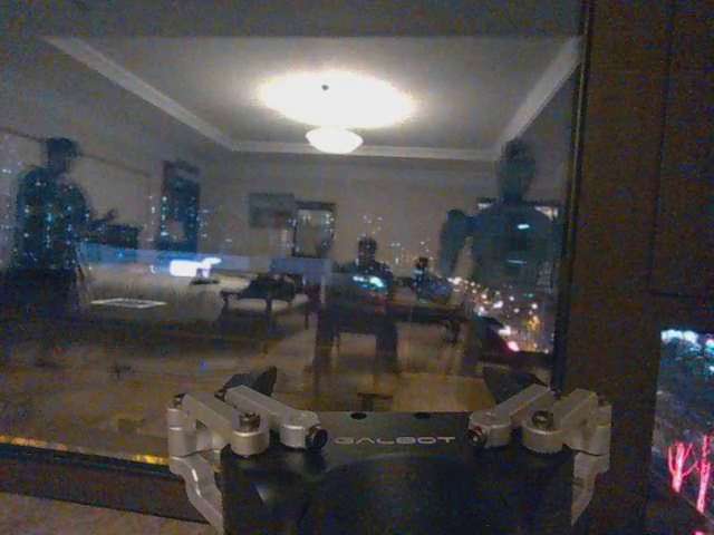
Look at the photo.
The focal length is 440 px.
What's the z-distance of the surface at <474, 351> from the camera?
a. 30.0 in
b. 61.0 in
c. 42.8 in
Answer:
a
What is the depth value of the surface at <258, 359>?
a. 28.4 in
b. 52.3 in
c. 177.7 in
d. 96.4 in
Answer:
a
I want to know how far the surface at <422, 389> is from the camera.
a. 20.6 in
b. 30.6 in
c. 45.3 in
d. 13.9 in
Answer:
b
